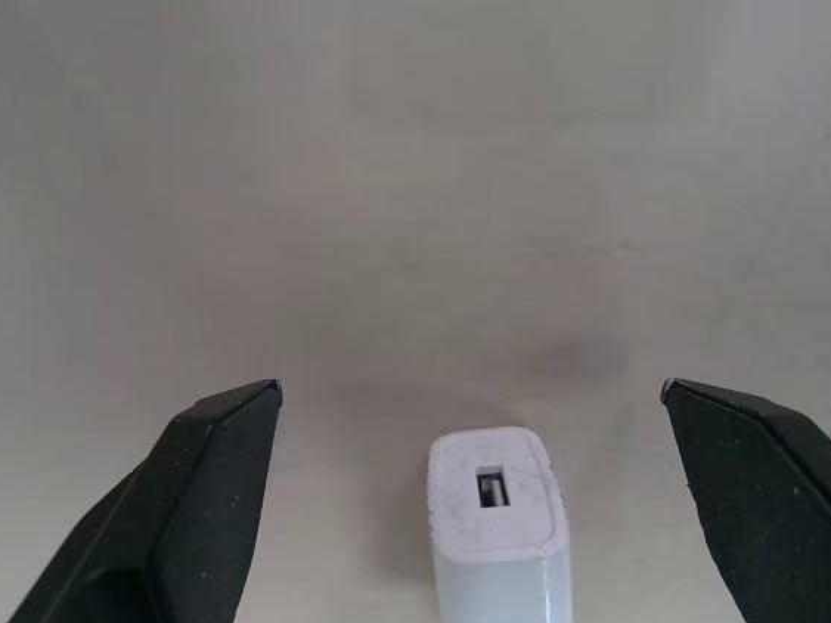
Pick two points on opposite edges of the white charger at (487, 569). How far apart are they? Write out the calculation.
True size ≈ 2.1 cm
Endpoints: (436, 573), (570, 565)
Size in the image = √((570 − 436)² + (573 − 565)²) = 134 px
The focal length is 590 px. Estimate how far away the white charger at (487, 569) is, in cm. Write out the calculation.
Distance from the camera = focal length × true size ÷ size in the image = 590 × 2.1 ÷ 134 = 9.2 cm
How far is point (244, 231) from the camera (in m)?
0.095
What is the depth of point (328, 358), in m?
0.104
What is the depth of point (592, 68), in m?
0.085
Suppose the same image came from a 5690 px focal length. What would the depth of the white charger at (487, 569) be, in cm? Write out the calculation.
Distance from the camera = focal length × true size ÷ size in the image = 5690 × 2.1 ÷ 134 = 89.2 cm
